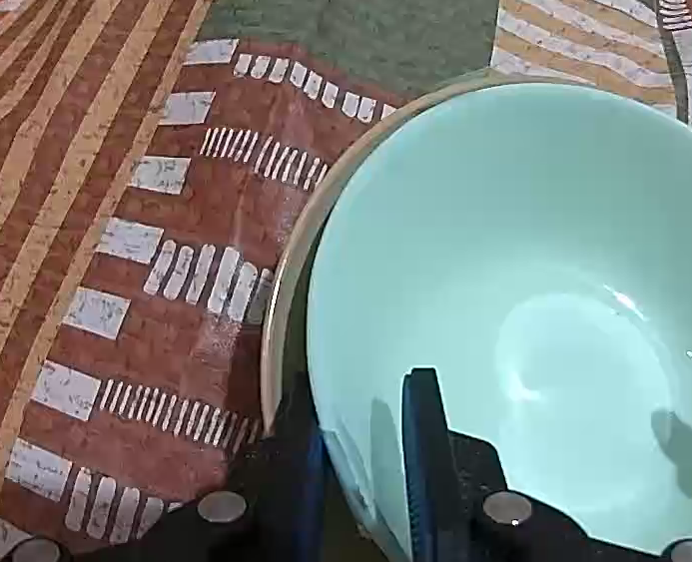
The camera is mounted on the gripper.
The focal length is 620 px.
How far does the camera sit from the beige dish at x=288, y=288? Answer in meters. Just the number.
0.122
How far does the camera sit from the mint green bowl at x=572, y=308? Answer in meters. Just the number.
0.164
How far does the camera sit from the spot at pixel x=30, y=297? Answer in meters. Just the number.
0.168
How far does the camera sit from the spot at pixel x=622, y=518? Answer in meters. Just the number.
0.144
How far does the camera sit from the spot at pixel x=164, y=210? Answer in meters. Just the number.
0.174
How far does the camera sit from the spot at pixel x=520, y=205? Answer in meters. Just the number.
0.157
